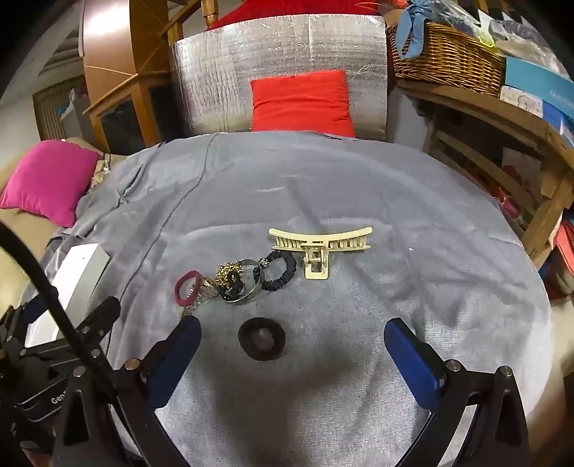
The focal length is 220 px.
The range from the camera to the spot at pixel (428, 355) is 69 mm.
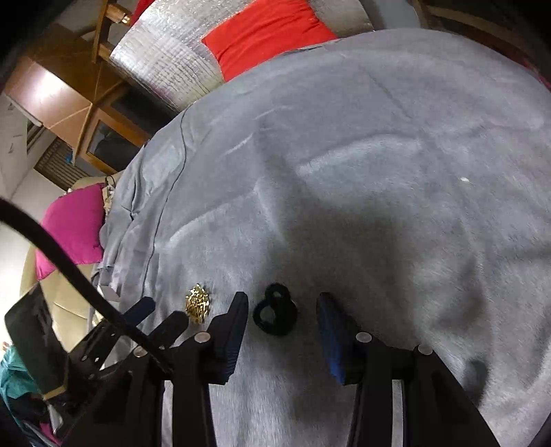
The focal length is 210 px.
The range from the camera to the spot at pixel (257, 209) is 192 mm.
